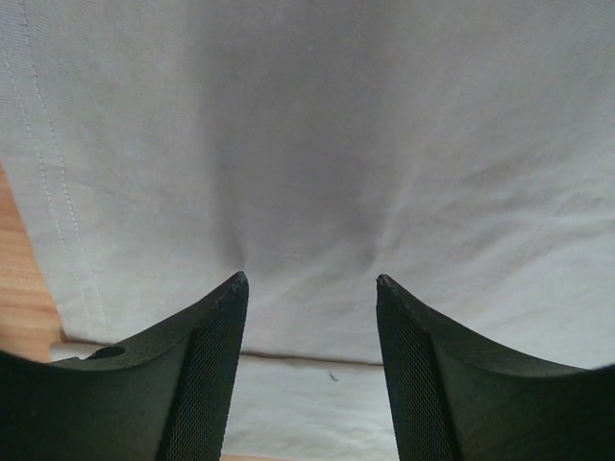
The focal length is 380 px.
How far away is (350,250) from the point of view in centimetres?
15.3

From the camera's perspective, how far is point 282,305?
0.173 metres

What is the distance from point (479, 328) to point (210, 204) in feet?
0.466

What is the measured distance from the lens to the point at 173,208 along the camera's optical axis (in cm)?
13.9

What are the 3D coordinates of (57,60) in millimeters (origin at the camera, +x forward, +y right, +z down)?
(107, -74, -50)

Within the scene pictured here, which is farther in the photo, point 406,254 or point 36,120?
point 406,254

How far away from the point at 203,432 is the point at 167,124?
0.090m

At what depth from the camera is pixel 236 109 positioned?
0.116 meters

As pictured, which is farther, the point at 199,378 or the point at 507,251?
the point at 507,251

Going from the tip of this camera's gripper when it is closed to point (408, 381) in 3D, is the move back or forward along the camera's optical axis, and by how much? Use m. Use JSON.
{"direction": "back", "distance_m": 0.051}

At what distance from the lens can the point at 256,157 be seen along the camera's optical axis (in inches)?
4.98

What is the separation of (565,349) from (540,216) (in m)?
0.099

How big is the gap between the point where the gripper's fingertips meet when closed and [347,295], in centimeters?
2.7

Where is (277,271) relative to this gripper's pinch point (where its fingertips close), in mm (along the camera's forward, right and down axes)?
(11, -14, -4)

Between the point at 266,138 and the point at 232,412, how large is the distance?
0.183 metres

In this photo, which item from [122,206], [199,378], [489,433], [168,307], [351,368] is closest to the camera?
[489,433]

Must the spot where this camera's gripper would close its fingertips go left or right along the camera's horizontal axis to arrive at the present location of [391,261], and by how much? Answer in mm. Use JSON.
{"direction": "right", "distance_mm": 34}

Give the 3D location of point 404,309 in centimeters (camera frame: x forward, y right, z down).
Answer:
(10.6, 2.5, 2.2)

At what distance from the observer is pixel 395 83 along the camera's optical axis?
0.112 m

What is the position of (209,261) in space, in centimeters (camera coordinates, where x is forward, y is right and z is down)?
(15.6, -4.3, 1.2)

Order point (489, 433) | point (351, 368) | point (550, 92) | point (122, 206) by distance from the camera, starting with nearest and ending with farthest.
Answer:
1. point (489, 433)
2. point (550, 92)
3. point (122, 206)
4. point (351, 368)

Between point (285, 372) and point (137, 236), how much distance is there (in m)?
0.109

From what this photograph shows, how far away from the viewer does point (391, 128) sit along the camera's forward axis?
0.121m

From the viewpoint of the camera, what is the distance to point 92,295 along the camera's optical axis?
0.553ft

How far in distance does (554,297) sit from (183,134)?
174mm

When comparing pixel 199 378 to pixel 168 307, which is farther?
pixel 168 307

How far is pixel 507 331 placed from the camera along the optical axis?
0.617 feet
